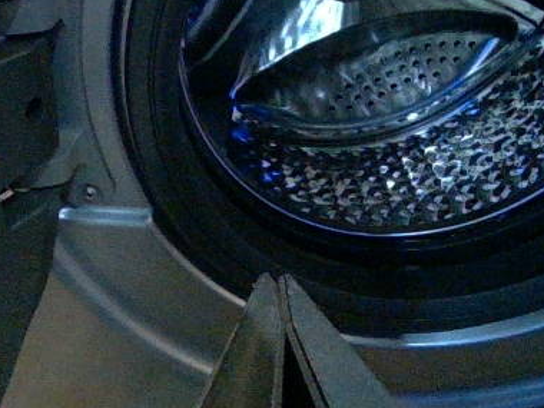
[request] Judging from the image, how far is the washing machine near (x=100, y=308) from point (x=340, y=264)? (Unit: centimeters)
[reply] Around 18.0 cm.
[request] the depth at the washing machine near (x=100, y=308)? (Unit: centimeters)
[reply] It's 37.2 cm away.
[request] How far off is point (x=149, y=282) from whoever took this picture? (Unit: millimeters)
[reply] About 372 mm.
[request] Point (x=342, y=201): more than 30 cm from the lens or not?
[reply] Yes
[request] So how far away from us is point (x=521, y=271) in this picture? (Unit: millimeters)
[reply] It's about 421 mm away.
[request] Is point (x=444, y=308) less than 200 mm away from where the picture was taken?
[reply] No
